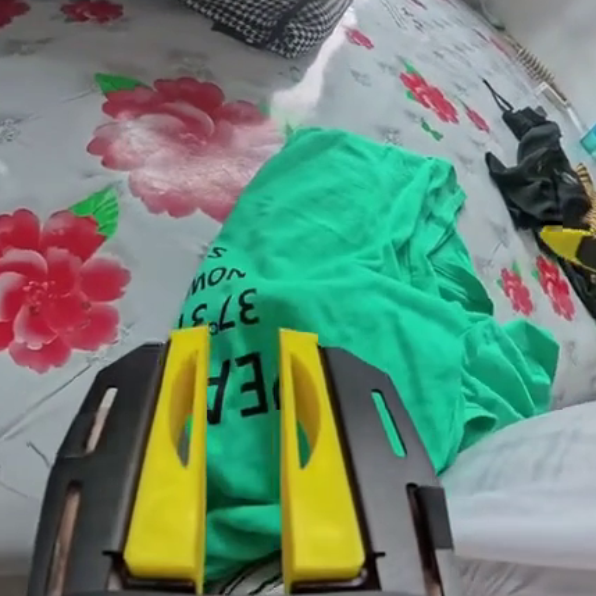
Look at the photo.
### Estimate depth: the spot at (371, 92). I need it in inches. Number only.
25.0

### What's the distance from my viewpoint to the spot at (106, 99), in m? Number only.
0.369

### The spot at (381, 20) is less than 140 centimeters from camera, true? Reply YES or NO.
YES

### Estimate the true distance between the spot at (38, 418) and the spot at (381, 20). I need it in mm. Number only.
1106

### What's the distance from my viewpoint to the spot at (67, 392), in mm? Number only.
243

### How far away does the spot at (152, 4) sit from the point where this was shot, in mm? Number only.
485

